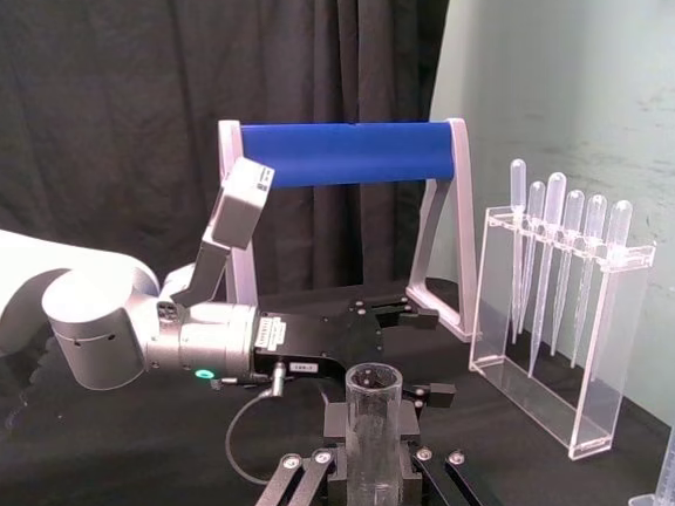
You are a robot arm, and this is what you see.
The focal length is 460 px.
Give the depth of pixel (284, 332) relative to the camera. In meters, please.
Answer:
0.353 m.
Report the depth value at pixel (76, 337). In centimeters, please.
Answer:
31.5 cm.
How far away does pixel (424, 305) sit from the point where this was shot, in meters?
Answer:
0.690 m.
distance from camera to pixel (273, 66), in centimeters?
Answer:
107.2 cm.
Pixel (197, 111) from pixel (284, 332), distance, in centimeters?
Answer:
87.9 cm.
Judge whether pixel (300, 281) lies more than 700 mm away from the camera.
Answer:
Yes.
